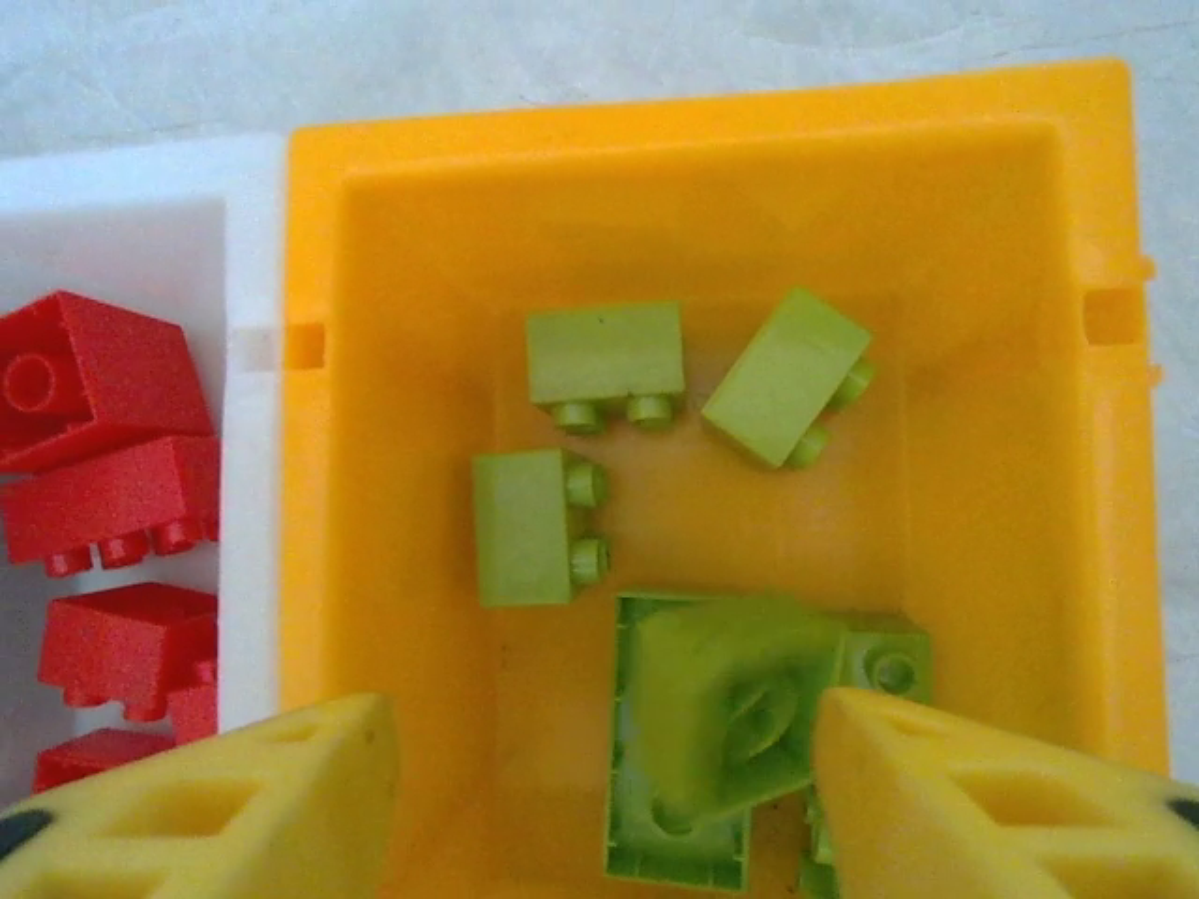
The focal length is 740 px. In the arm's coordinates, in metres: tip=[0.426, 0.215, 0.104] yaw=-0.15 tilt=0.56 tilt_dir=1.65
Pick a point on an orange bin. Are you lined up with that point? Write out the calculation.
Orange bin: at (1106, 375)
Spot straight below the gripper: (641, 650)
Offset right in the picture ≈ 0.065 m
Offset up in the picture ≈ 0.043 m
Picture right, in the arm's axes = (cos(yaw), sin(yaw)) = (cos(-0.15), sin(-0.15)) = (0.989, -0.149)
Picture up, in the arm's axes = (-sin(yaw), cos(yaw)) = (0.149, 0.989)
Move = offset right · picture right + offset up · picture up = 0.065 · (0.989, -0.149) + 0.043 · (0.149, 0.989) = (0.071, 0.033) m
Goal = tip + move = (0.426, 0.215) + (0.071, 0.033) = (0.497, 0.248) m
Distance to move = √(0.071² + 0.033²) = 0.078 m
Lined up (within 0.02 m)? 0.078 ≥ 0.02, so no
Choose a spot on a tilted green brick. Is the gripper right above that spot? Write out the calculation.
Tilted green brick: at (740, 703)
Spot straight below the gripper: (641, 650)
Offset right in the picture ≈ 0.020 m
Offset up in the picture ≈ -0.010 m
Picture right, in the arm's axes = (cos(yaw), sin(yaw)) = (cos(-0.15), sin(-0.15)) = (0.989, -0.149)
Picture up, in the arm's axes = (-sin(yaw), cos(yaw)) = (0.149, 0.989)
Move = offset right · picture right + offset up · picture up = 0.020 · (0.989, -0.149) + (-0.010) · (0.149, 0.989) = (0.018, -0.013) m
Goal = tip + move = (0.426, 0.215) + (0.018, -0.013) = (0.444, 0.202) m
Distance to move = √(0.018² + (-0.013)²) = 0.022 m
Lined up (within 0.02 m)? 0.022 ≥ 0.02, so no
